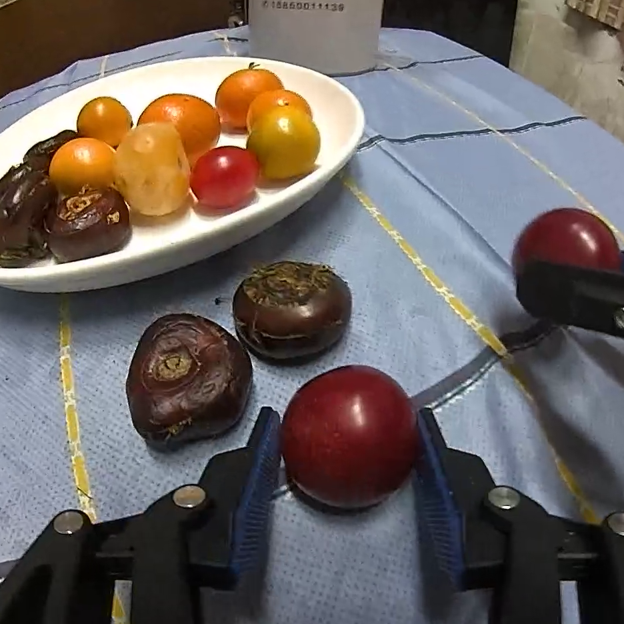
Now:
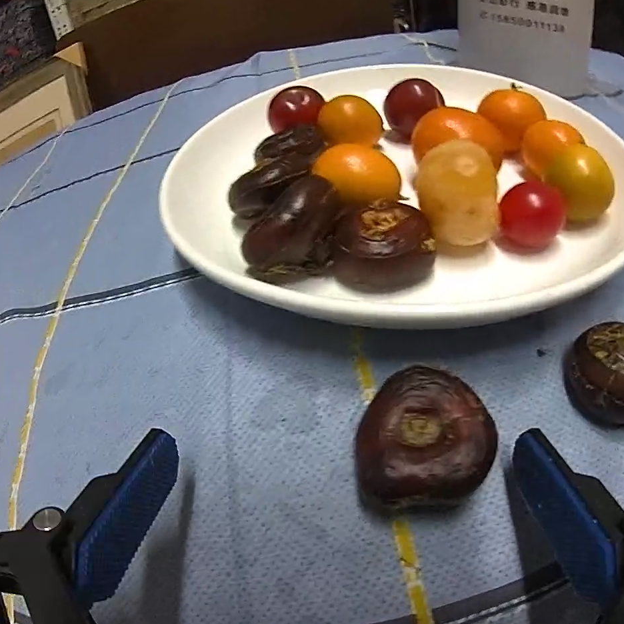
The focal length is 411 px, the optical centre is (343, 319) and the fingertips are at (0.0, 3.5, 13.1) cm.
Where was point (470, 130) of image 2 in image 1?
[183, 111]
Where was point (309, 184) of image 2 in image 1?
[29, 179]
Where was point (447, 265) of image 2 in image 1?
[144, 233]
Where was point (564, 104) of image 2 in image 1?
[311, 76]
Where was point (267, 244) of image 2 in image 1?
out of view
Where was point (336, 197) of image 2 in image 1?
[48, 188]
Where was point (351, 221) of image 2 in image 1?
[57, 207]
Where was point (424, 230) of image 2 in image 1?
[113, 206]
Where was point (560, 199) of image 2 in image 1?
[249, 159]
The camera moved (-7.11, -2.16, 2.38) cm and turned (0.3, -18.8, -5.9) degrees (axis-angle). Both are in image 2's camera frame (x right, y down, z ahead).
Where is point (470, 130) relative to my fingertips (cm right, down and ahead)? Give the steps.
In image 1: (183, 111)
Lens distortion: too large to triangulate
Estimated depth ≈ 17.5 cm
Right of the camera ≈ 6.1 cm
Down from the camera ≈ -9.1 cm
From the fingertips = (right, down, depth) − fingertips = (6.1, -9.1, 17.5) − (0.0, 3.5, 13.1) = (6.1, -12.6, 4.4) cm
Between the fingers? no
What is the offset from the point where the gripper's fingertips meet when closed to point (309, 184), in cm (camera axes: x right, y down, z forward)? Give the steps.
In image 1: (29, 179)
Lens distortion: too large to triangulate
Estimated depth ≈ 14.9 cm
Right of the camera ≈ -1.3 cm
Down from the camera ≈ -5.1 cm
From the fingertips = (right, down, depth) − fingertips = (-1.3, -5.1, 14.9) − (0.0, 3.5, 13.1) = (-1.3, -8.6, 1.8) cm
Between the fingers? no
